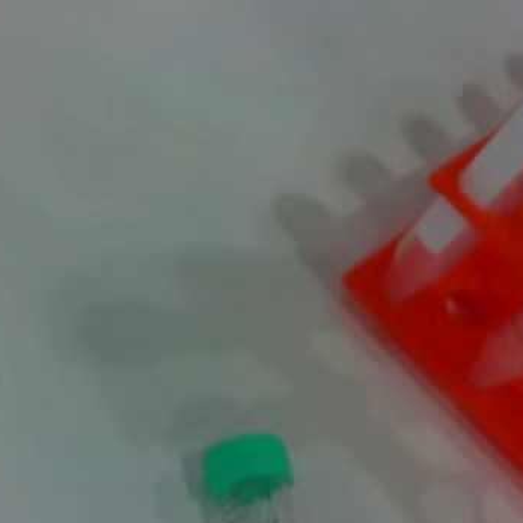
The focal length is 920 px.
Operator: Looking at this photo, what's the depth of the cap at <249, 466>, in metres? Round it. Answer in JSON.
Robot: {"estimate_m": 0.21}
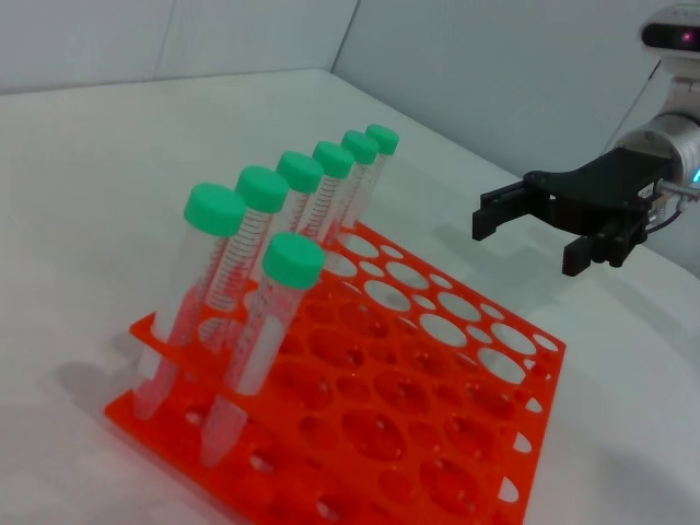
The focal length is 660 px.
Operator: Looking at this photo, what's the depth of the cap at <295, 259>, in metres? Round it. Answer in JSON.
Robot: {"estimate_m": 0.23}
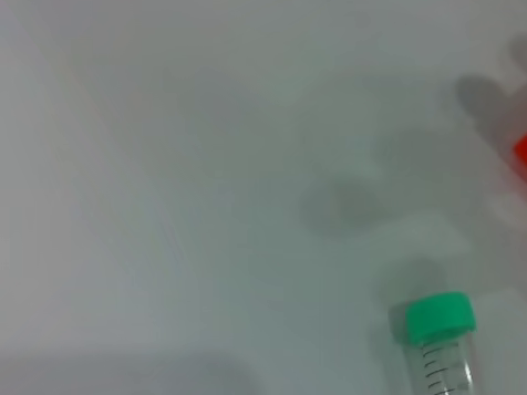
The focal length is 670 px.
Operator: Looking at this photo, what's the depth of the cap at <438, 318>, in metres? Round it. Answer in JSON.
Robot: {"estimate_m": 0.19}
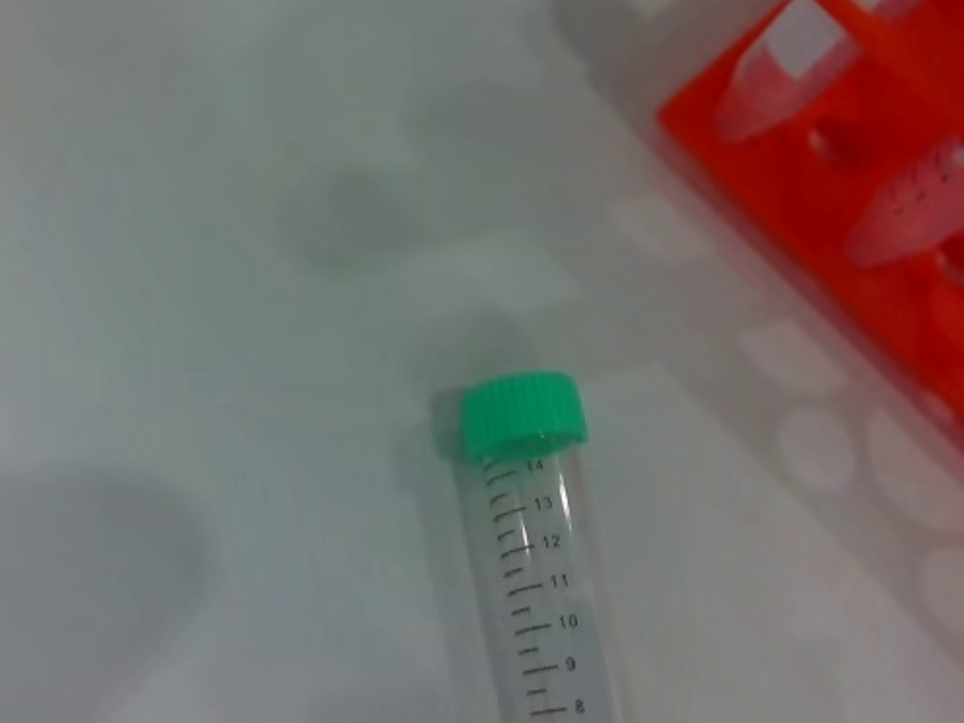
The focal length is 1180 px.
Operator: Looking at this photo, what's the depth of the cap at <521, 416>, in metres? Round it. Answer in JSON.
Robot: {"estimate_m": 0.19}
